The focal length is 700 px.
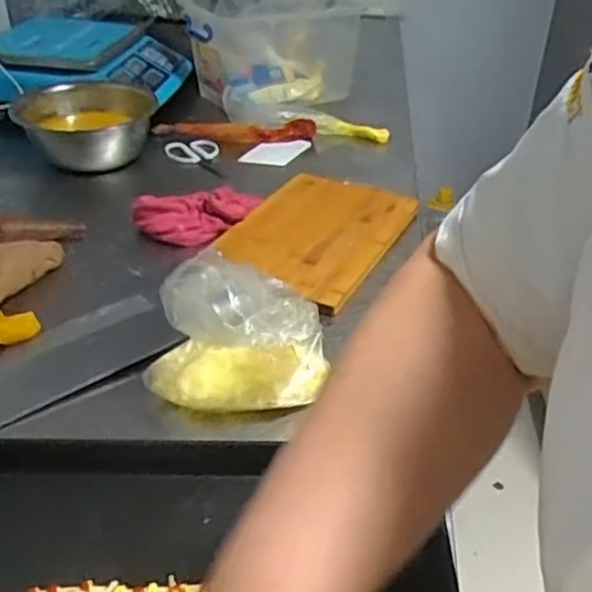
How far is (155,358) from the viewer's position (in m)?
0.70

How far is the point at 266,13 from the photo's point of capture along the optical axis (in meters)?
1.30

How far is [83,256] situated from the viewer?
2.897ft

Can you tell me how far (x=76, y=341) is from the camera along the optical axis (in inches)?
28.68

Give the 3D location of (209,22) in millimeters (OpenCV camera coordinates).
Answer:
(-158, -506, 1315)

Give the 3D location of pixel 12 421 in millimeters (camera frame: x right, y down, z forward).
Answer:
(-252, 113, 643)

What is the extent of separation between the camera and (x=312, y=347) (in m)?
0.66

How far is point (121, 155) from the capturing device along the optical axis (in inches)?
43.55

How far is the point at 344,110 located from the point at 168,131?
413 mm

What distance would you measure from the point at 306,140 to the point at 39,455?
2.579 feet

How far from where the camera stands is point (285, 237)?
2.954 ft

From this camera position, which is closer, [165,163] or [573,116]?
[573,116]

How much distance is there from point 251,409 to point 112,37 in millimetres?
1099

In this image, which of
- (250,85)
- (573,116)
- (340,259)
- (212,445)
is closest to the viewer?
(573,116)

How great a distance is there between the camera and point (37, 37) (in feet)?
4.69

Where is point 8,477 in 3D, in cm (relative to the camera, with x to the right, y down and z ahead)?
(-23.0, 14.6, 57.8)

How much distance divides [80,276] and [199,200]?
0.19 m

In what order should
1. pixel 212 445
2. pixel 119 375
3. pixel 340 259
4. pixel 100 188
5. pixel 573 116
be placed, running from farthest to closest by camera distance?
pixel 100 188
pixel 340 259
pixel 119 375
pixel 212 445
pixel 573 116

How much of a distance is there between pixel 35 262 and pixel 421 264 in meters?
0.60

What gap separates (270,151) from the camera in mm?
1190

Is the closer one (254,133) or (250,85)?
(254,133)

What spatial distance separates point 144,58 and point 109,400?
90.4cm

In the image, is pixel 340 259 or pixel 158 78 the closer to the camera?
pixel 340 259
